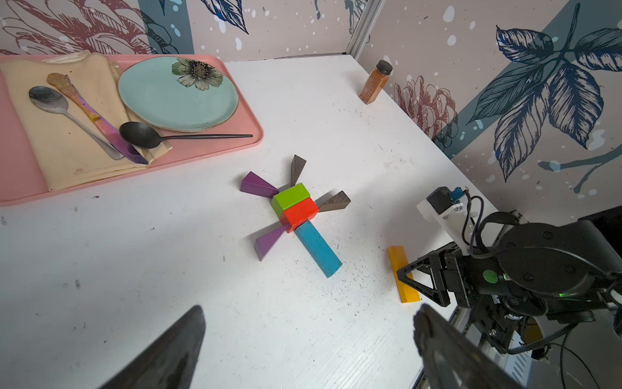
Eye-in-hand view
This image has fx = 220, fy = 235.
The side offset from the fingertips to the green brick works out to 4.3 centimetres to the left.
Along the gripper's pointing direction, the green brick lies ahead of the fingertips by 25.7 centimetres.
